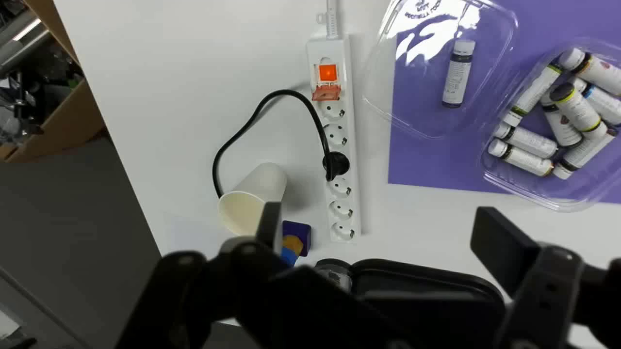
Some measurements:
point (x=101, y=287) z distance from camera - 46 inches.
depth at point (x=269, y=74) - 20 inches.
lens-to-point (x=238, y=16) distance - 19 inches.
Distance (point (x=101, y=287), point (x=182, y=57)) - 39 inches.
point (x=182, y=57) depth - 21 inches.
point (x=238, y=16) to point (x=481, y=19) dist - 12 inches.
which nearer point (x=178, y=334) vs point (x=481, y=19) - Point (x=178, y=334).
